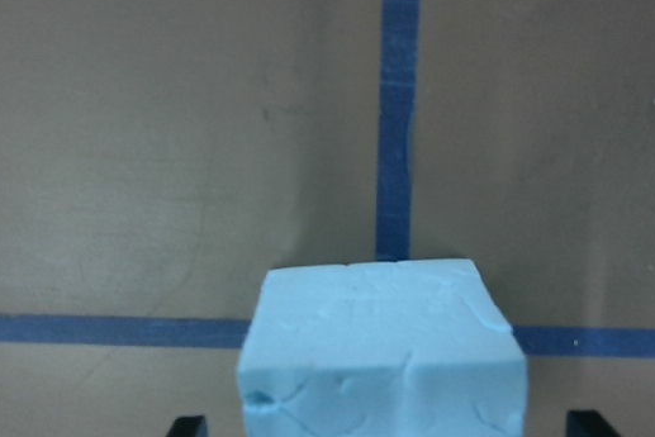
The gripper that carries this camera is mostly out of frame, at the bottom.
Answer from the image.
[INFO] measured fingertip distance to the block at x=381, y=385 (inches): 1.8
